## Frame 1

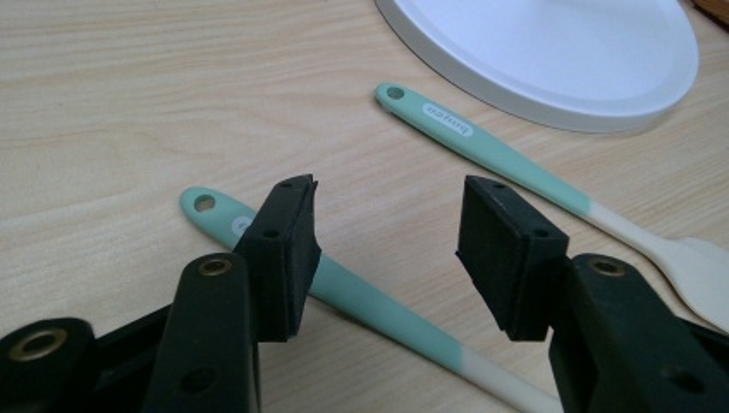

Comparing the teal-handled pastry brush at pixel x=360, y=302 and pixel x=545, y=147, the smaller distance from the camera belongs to the teal-handled pastry brush at pixel x=360, y=302.
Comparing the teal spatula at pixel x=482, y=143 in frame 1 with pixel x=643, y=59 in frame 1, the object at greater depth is pixel x=643, y=59 in frame 1.
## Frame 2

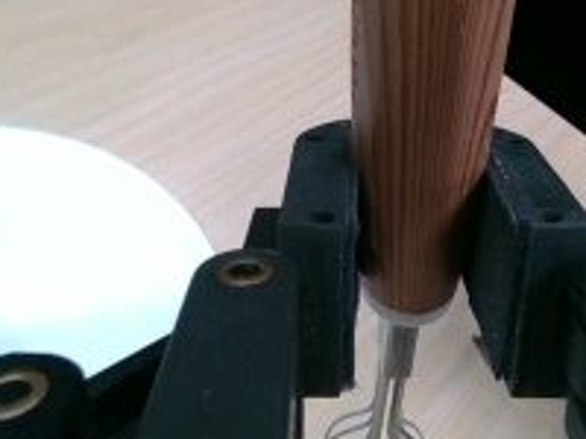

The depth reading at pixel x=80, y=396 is 65mm.
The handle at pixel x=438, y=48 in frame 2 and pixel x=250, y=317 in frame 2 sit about 40mm from each other.
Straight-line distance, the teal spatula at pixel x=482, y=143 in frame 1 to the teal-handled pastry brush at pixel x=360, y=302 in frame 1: 87mm.
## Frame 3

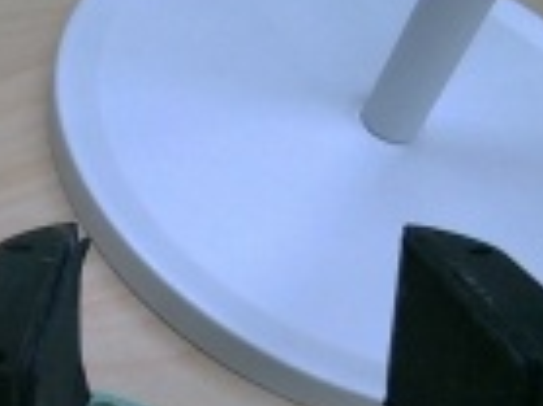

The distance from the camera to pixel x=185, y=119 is 252mm.
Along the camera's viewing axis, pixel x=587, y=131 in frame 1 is 188mm out.
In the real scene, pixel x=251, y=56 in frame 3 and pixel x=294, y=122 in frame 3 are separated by 31mm, point to point.
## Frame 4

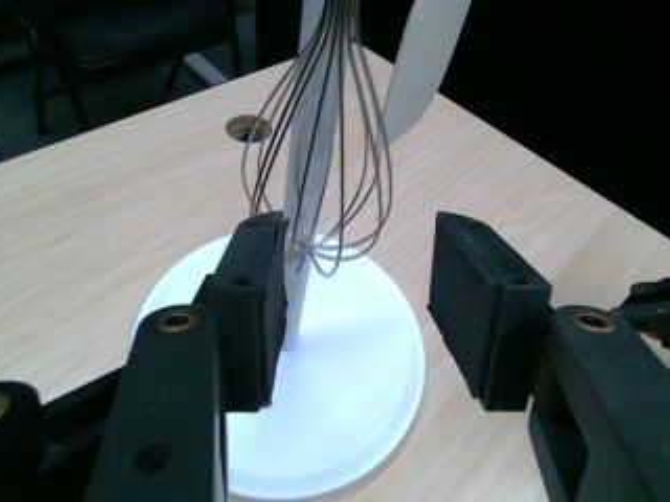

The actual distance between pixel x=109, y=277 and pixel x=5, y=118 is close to 1354mm.
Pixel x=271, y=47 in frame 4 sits 1480mm from the camera.
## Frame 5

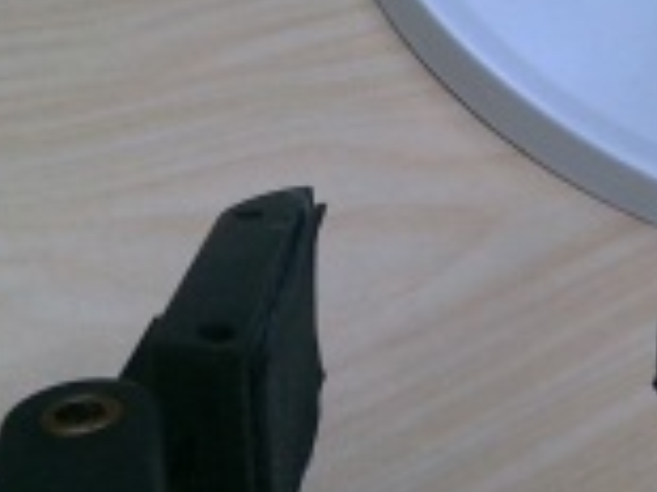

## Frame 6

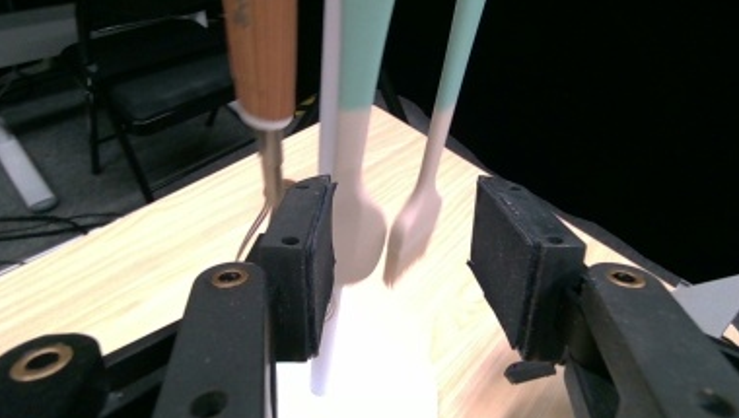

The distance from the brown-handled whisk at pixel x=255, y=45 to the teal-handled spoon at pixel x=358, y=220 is 79mm.
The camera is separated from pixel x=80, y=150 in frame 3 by 230mm.
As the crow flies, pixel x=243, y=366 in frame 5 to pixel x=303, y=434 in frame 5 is 23mm.
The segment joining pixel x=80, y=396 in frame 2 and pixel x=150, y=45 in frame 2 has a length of 361mm.
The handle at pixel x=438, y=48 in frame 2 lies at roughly 77mm from the camera.
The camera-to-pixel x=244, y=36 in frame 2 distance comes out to 424mm.
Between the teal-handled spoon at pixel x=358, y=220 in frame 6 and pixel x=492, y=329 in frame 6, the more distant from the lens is pixel x=492, y=329 in frame 6.
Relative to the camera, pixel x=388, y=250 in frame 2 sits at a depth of 99mm.
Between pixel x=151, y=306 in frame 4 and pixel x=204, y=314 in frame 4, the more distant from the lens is pixel x=151, y=306 in frame 4.
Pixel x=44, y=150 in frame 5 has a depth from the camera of 180mm.
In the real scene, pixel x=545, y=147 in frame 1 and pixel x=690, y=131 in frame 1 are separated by 101mm, point to point.
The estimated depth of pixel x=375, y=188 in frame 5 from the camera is 188mm.
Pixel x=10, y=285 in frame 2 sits 274mm from the camera.
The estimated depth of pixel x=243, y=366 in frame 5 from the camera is 77mm.
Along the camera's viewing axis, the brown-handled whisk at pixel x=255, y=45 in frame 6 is 123mm out.
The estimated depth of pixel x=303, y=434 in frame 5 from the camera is 98mm.
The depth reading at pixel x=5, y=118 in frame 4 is 1346mm.
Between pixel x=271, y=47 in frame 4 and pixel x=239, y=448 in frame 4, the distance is 1446mm.
